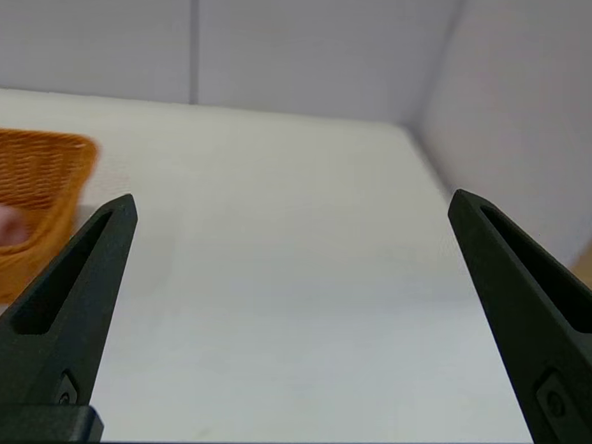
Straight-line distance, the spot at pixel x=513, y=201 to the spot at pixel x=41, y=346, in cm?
Around 53.9 cm
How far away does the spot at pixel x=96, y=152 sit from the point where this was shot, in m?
Around 0.424 m
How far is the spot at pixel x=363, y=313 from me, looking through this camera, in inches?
Around 16.0 in
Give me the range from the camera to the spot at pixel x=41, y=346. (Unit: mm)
Around 68 mm
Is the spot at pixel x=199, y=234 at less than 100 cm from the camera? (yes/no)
Yes
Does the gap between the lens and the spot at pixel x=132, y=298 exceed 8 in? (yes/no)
Yes
